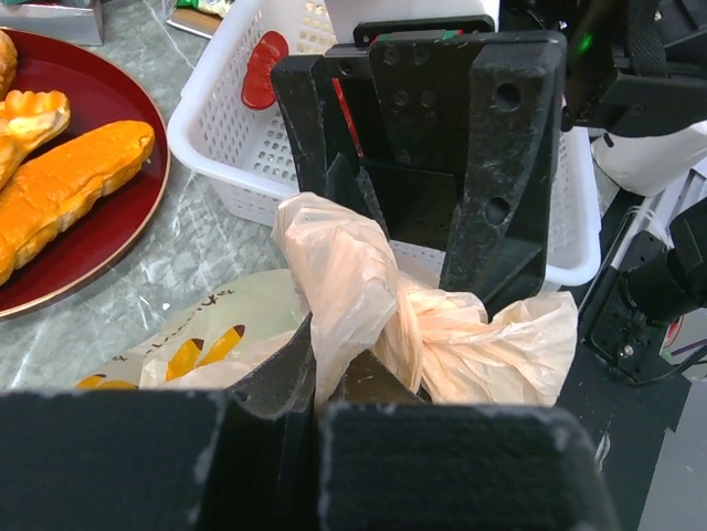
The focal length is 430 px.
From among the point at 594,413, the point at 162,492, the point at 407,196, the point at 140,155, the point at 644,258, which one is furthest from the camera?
the point at 644,258

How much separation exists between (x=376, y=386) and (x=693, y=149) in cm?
59.0

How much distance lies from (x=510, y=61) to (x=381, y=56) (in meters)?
0.045

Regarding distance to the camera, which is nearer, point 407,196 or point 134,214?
point 407,196

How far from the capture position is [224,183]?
32.6 centimetres

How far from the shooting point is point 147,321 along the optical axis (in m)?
0.339

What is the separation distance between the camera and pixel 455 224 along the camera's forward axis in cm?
13.9

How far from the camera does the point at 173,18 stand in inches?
19.43

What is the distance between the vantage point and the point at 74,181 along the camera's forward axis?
0.329 m

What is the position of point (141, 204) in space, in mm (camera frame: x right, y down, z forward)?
(-183, -56, 374)

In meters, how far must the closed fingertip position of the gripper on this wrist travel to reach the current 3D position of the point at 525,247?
0.076

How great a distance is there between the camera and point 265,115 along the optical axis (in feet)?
1.471

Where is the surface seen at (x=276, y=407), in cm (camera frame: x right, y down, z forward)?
(-1.2, 2.3, 7.0)

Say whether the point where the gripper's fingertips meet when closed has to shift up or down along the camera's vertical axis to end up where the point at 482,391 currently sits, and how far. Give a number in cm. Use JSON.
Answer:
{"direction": "down", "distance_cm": 2.1}

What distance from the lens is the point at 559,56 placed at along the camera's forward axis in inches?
4.26

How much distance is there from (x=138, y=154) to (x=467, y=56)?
1.024ft

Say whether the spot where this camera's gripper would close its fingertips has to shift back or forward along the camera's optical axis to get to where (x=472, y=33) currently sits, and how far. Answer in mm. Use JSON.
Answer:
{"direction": "back", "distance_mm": 25}

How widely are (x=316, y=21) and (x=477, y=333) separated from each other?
0.422 metres

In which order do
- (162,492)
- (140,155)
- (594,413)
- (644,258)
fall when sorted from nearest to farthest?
(162,492), (140,155), (594,413), (644,258)

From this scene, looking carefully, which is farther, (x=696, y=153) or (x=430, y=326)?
(x=696, y=153)

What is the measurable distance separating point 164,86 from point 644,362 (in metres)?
0.568

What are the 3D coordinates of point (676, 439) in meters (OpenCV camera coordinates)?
(0.306, 0.161, 0.403)

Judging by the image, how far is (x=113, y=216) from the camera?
14.31 inches

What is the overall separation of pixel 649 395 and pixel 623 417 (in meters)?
0.043

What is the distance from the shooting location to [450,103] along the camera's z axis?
0.139 m

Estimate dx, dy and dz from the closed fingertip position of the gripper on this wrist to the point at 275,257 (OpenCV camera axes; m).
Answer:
(-0.063, -0.028, 0.243)

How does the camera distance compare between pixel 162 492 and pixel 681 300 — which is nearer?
pixel 162 492
